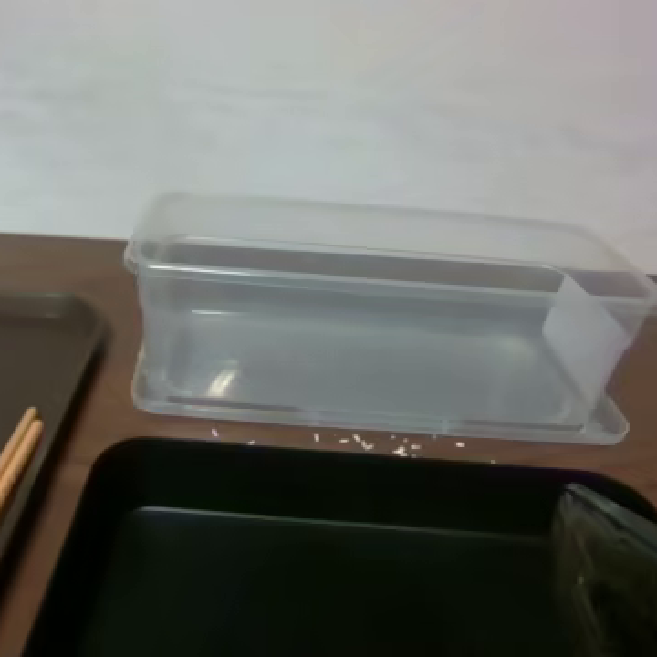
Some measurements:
To point right at the black tray at (x=252, y=550), I need to shift 0.3 cm to the right and 15.1 cm down.
Looking through the camera, the black tray at (x=252, y=550) is about 29.3 cm away.
